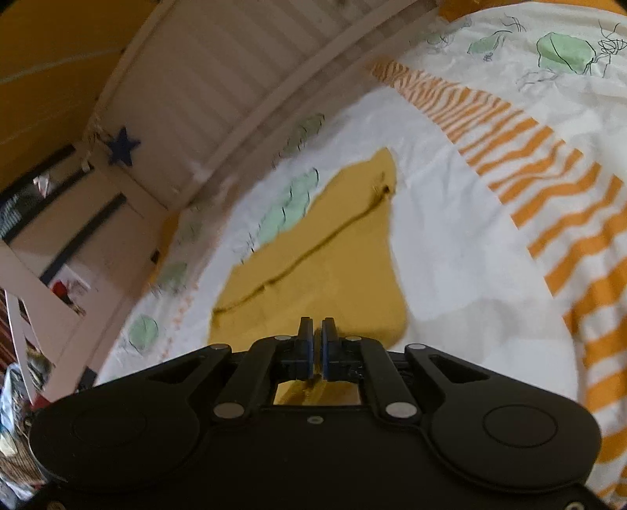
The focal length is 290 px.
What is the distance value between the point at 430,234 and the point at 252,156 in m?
1.211

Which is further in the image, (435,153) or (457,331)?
(435,153)

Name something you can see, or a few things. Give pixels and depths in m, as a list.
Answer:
- blue star (123, 147): 1.260 m

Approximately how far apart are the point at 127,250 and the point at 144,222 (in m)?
0.215

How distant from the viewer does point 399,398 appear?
0.060 meters

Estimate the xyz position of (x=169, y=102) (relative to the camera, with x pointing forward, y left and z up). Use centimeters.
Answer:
(115.8, 72.0, 75.5)

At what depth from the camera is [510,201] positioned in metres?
0.193

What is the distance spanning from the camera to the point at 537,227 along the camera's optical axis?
160mm

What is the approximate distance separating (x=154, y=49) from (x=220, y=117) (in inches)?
20.62

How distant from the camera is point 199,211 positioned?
131.5 cm

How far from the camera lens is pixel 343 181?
45.9 cm

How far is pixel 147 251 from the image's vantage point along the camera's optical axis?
130.9cm

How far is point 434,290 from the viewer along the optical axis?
20.3 cm

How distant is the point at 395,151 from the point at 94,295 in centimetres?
125.0

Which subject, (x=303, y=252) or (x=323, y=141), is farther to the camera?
(x=323, y=141)

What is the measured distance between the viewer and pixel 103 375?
675mm

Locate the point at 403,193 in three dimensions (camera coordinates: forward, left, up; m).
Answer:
(0.323, -0.101, 0.073)

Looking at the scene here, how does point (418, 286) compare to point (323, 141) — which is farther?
point (323, 141)
